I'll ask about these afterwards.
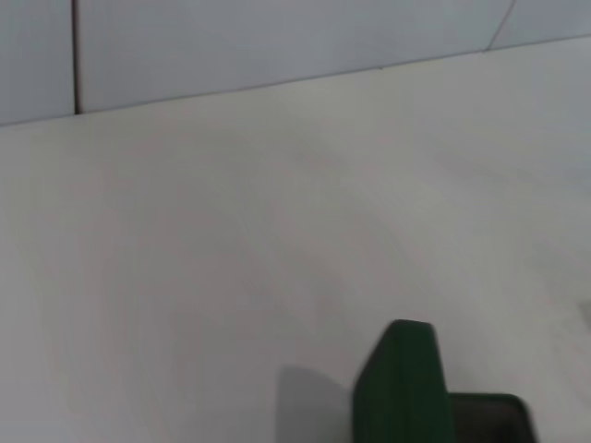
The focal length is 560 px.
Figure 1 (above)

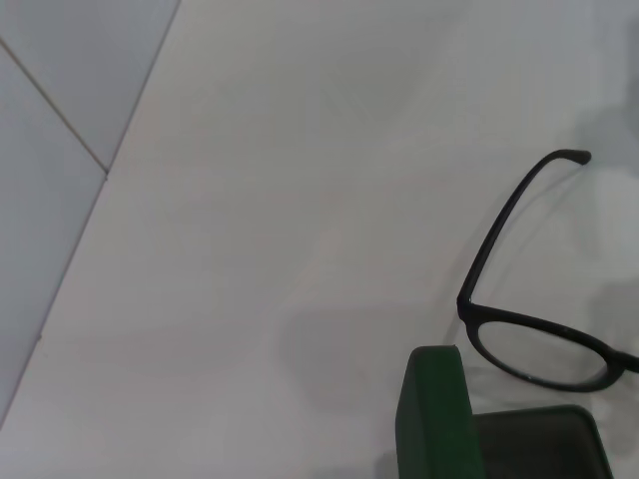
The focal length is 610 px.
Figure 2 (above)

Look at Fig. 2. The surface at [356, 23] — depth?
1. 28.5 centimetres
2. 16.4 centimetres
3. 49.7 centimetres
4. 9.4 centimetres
3. 49.7 centimetres
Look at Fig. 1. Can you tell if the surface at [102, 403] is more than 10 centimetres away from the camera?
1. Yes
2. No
1. Yes
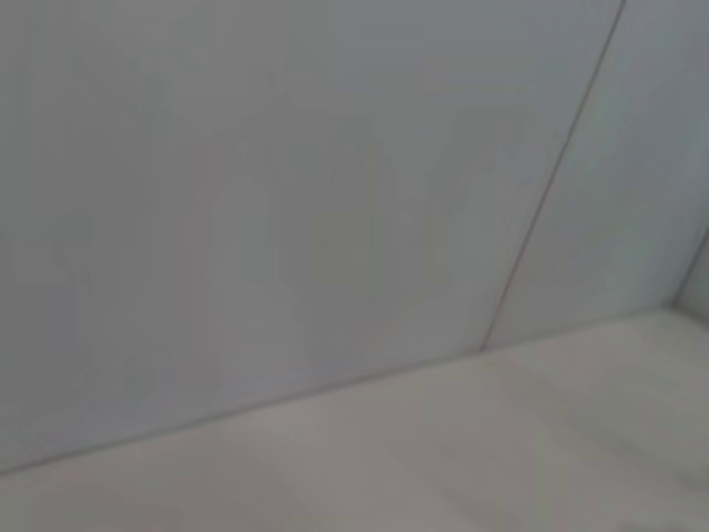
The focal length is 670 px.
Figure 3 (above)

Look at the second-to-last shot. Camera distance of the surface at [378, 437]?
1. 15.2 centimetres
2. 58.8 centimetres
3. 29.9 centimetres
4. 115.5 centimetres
3. 29.9 centimetres
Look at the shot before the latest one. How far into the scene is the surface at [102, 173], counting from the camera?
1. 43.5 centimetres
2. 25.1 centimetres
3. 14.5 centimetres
1. 43.5 centimetres
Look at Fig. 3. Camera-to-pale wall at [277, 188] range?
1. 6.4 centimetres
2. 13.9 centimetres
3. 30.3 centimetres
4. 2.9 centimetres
3. 30.3 centimetres
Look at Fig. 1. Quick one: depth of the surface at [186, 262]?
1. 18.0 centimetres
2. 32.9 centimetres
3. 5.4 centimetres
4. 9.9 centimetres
2. 32.9 centimetres
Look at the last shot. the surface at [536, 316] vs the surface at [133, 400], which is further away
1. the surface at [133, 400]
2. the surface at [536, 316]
2. the surface at [536, 316]
